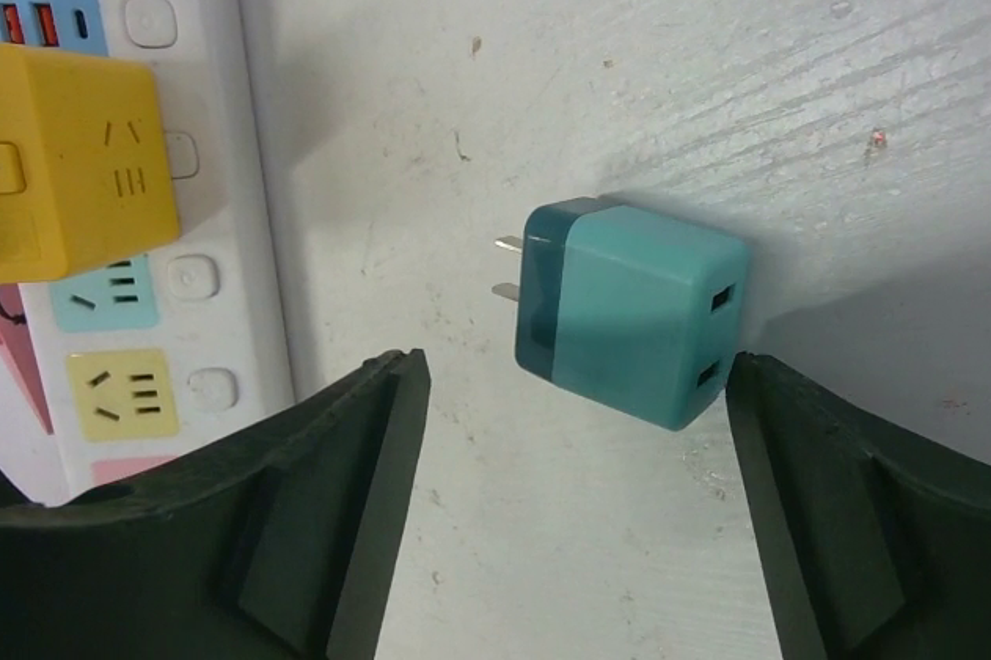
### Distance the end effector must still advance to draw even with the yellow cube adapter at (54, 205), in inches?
approx. 1.7in

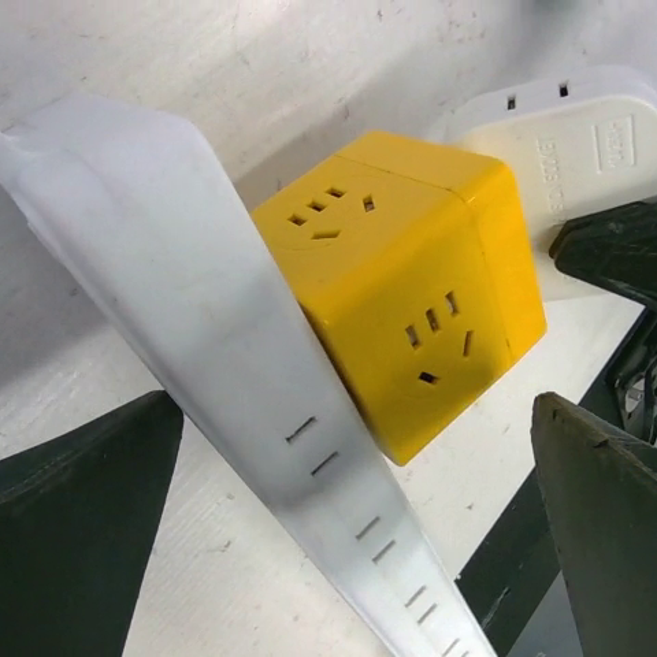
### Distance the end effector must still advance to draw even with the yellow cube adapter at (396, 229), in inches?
approx. 0.8in

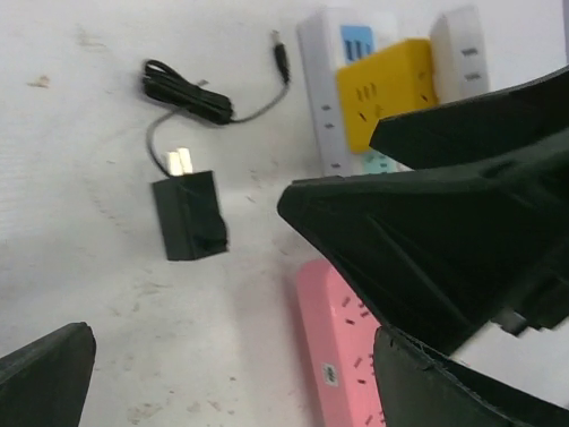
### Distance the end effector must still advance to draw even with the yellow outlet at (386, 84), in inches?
approx. 8.2in

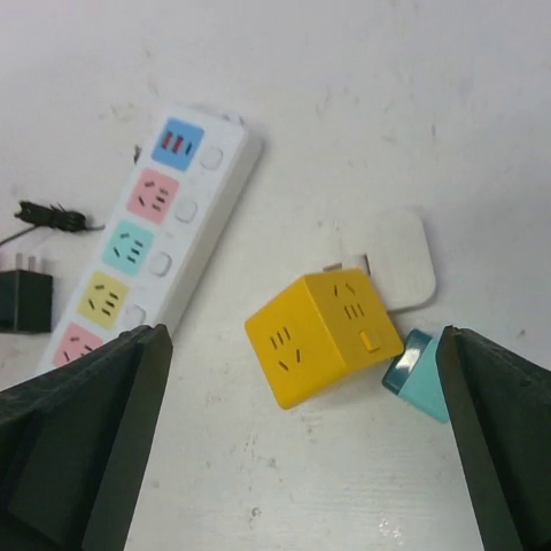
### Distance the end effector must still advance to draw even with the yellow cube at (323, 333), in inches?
approx. 2.5in

